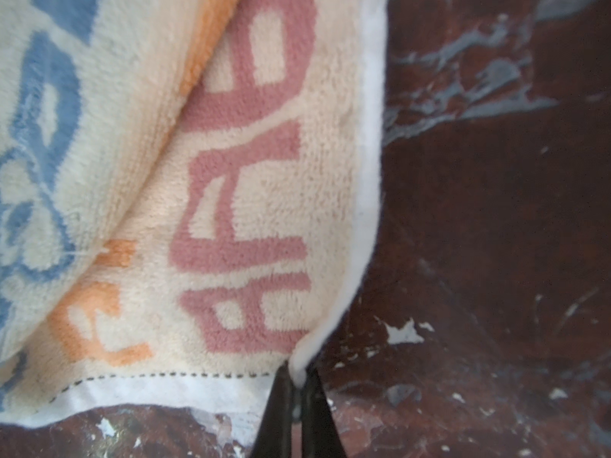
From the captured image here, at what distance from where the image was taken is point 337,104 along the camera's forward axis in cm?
7.3

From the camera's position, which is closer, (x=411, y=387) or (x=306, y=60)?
(x=306, y=60)

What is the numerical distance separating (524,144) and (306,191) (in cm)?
5.9

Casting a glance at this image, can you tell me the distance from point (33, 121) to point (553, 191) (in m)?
0.155

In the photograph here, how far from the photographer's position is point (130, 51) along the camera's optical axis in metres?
0.068

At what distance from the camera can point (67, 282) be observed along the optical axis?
87mm

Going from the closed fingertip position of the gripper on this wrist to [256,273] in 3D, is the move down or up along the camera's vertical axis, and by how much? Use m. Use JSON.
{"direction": "up", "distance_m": 0.037}

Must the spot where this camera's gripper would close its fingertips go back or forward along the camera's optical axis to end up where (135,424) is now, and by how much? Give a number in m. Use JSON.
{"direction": "forward", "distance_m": 0.021}

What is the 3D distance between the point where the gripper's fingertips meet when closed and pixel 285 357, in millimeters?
7

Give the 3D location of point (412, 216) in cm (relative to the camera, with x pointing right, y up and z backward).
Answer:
(3.2, 0.3, -7.9)

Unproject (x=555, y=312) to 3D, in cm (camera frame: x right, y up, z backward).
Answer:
(7.5, -2.4, -8.1)

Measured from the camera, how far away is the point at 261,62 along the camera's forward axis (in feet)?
0.234

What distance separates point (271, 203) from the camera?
80mm

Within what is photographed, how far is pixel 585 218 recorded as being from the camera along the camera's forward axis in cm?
7.4

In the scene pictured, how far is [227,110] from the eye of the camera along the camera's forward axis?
7.5 cm

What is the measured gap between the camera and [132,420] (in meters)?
0.115

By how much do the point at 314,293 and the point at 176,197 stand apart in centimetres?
5.4

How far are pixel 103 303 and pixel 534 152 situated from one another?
0.147m

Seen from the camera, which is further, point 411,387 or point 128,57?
point 411,387

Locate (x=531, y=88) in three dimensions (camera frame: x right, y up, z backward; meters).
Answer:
(0.057, 0.034, -0.069)

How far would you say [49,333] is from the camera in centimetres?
9.9

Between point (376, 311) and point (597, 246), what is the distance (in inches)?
2.47

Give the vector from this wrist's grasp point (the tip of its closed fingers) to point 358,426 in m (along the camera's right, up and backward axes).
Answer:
(0.026, -0.020, -0.006)

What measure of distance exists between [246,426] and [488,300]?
0.336 ft
